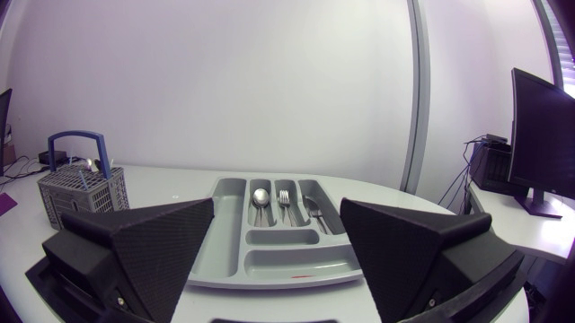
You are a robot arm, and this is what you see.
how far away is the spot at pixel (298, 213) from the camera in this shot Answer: 0.456 m
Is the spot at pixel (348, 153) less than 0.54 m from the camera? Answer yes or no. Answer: no
